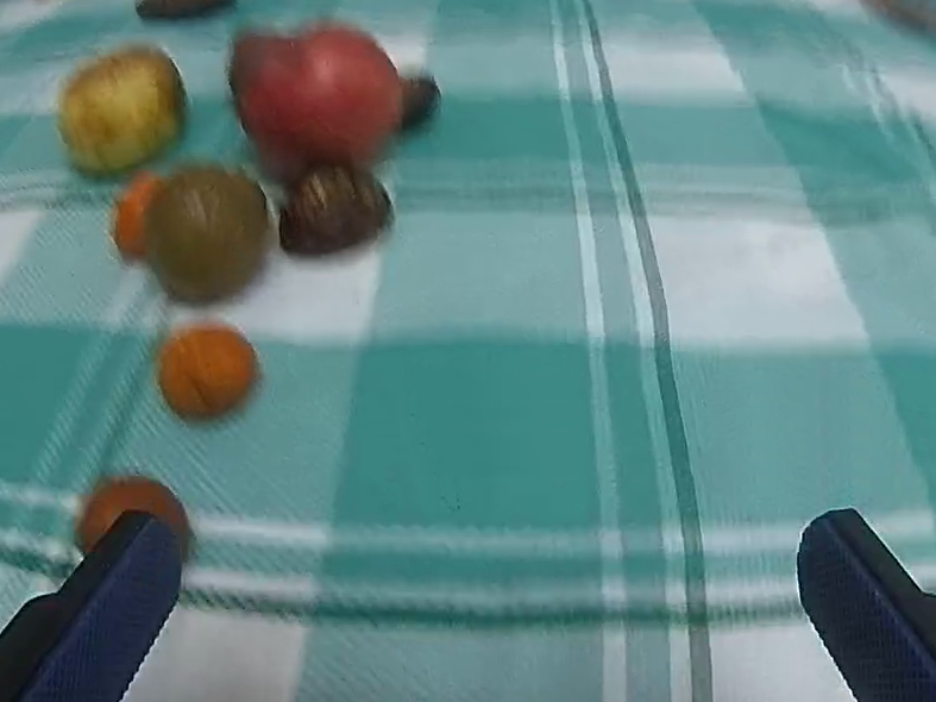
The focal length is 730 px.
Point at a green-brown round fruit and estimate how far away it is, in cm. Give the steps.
Position in the image: (208, 233)
Opposite edges: (209, 163), (209, 304)
Apparent size = 304 − 163 = 141 px
True size ≈ 4.9 cm
Depth = focal length × true size ÷ apparent size = 730 × 4.9 ÷ 141 = 25.4 cm
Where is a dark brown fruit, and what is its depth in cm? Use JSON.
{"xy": [334, 207], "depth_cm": 26.5}
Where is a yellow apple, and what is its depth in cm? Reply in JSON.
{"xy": [121, 112], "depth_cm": 29.4}
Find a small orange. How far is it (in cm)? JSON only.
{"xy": [131, 215], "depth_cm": 26.0}
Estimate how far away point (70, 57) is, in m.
0.436
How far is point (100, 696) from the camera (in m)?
0.076
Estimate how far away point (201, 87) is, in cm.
38.2
